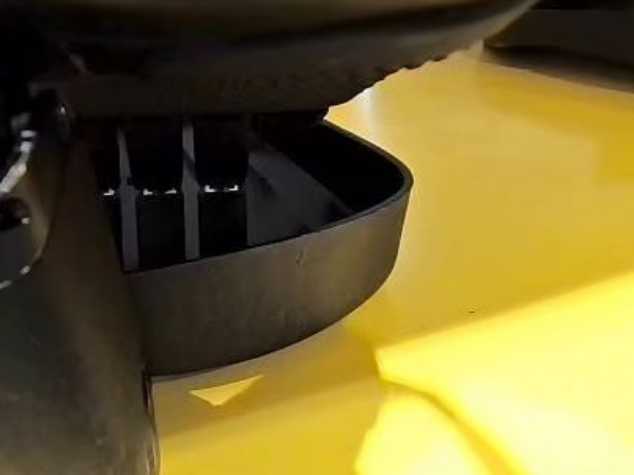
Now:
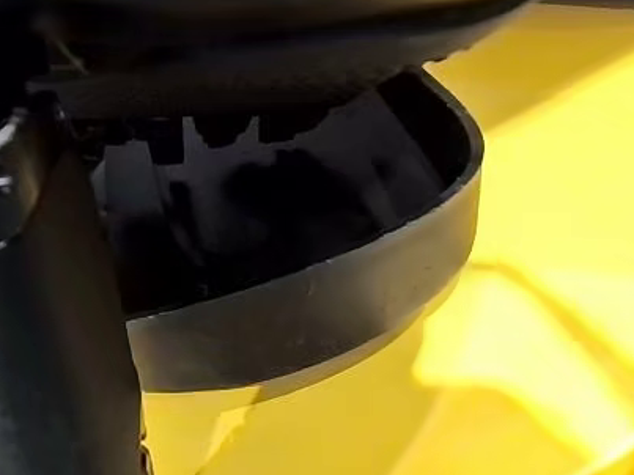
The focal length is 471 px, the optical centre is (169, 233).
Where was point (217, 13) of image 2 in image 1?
on the gripper
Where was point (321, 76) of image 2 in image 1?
on the gripper
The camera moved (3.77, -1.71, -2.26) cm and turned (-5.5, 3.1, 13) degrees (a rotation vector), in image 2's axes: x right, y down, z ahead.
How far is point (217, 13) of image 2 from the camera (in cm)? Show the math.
Match in image 1: it moves with the camera, so can't triangulate
Estimated depth ~ 5.0 cm
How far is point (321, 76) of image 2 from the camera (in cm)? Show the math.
Match in image 1: it moves with the camera, so can't triangulate
Estimated depth ~ 6.3 cm
